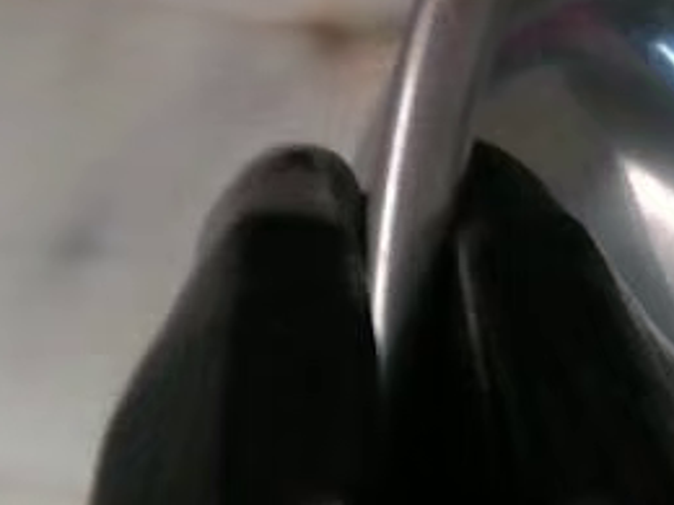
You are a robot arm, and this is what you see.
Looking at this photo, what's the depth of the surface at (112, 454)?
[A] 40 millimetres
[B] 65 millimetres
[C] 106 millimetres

B

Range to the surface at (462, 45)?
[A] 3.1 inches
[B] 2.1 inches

A

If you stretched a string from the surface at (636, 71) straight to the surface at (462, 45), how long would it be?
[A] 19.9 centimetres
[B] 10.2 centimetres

B

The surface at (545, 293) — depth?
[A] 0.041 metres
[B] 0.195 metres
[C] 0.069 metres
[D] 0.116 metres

C

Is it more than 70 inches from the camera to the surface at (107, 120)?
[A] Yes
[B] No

B

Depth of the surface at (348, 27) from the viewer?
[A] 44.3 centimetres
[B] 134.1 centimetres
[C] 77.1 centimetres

C

